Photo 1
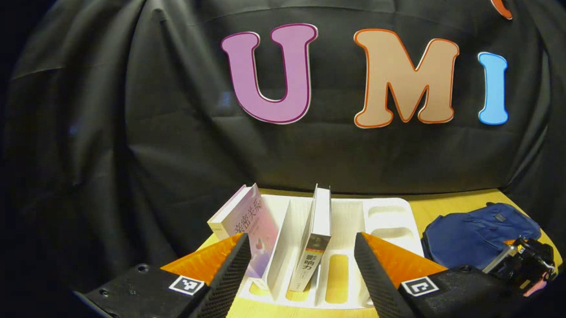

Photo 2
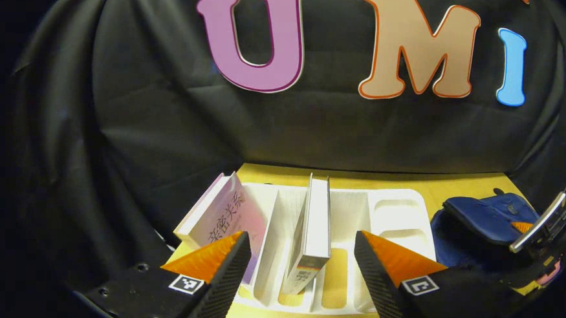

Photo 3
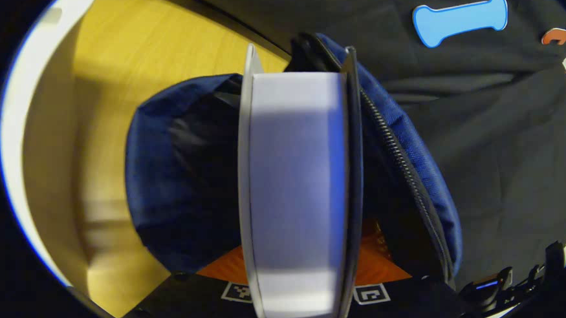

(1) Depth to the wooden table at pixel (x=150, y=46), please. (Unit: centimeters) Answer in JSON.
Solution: {"value_cm": 21.5}
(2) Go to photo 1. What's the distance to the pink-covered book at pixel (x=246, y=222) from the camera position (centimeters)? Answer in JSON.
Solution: {"value_cm": 34.8}
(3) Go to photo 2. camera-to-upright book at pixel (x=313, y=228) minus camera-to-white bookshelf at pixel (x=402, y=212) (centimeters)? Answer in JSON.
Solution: {"value_cm": -8.1}
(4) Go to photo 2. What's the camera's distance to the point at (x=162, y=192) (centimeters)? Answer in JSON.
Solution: {"value_cm": 62.5}
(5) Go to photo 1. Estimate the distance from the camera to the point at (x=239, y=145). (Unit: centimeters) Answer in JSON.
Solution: {"value_cm": 67.5}
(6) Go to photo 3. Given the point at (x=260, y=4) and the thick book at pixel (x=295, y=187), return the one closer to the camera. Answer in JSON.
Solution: {"value": "thick book at pixel (x=295, y=187)"}
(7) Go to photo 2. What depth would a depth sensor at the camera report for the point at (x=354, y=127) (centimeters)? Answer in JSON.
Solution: {"value_cm": 50.4}
